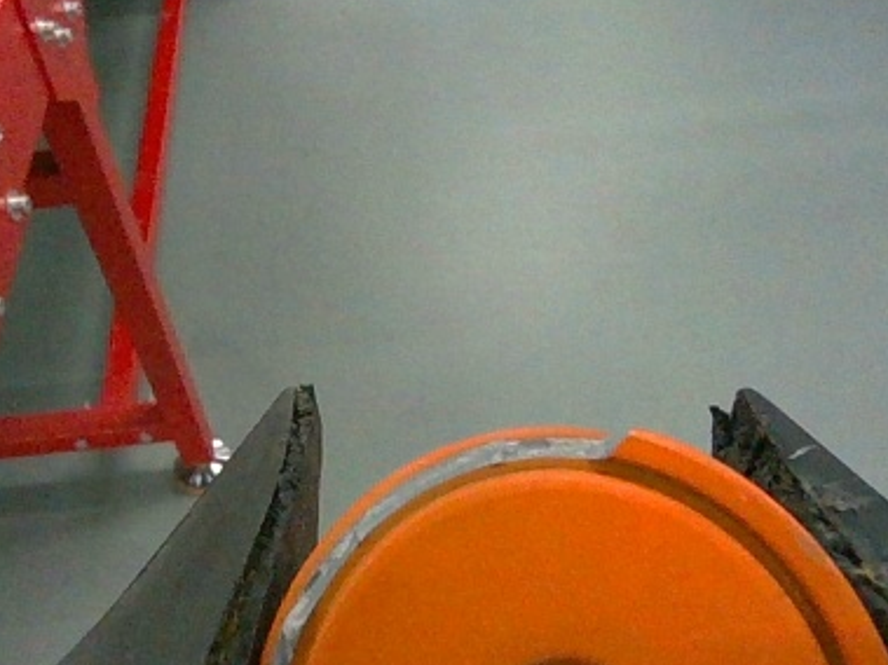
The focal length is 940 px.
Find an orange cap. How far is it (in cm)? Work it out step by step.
Location: (582, 633)
Edges: (279, 611), (868, 611)
Apparent size = 868 − 279 = 589 px
Actual size ≈ 4.2 cm
Depth = focal length × actual size ÷ apparent size = 940 × 4.2 ÷ 589 = 6.7 cm
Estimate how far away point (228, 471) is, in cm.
9.3
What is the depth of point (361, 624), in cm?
6.7
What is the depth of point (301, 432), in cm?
9.2
